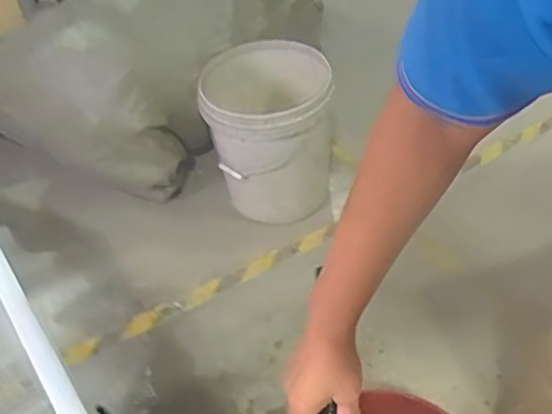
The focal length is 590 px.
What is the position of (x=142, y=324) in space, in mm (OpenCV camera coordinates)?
(-312, 276, 1416)

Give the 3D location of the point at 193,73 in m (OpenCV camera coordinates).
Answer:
(-0.223, -0.363, 1.600)

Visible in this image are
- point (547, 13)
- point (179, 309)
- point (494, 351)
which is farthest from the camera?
point (179, 309)

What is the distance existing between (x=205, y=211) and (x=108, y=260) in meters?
0.29

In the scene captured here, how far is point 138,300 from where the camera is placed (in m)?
1.47

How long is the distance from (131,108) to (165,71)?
0.456 feet

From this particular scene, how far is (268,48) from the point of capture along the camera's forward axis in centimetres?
153.7

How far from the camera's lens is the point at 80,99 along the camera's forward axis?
1.41 meters

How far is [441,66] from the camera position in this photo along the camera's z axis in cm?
35.6

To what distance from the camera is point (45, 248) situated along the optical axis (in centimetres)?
161.8

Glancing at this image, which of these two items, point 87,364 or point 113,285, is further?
point 113,285

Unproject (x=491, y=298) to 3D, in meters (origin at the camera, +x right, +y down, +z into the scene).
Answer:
(0.501, 0.211, 1.350)

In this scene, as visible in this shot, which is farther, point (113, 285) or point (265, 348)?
point (113, 285)

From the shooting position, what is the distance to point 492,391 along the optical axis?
1.22 m

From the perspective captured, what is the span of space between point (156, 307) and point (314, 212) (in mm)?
494

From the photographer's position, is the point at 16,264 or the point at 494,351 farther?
the point at 16,264

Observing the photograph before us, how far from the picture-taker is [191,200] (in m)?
1.70

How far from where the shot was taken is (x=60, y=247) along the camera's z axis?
1619mm

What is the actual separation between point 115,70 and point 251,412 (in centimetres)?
84.2

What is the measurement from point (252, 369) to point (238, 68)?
744 mm

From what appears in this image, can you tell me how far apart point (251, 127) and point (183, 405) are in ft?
2.00

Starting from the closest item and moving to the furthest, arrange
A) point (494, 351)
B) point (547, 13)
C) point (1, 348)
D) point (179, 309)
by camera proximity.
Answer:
point (547, 13), point (1, 348), point (494, 351), point (179, 309)

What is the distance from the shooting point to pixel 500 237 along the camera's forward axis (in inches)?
54.93
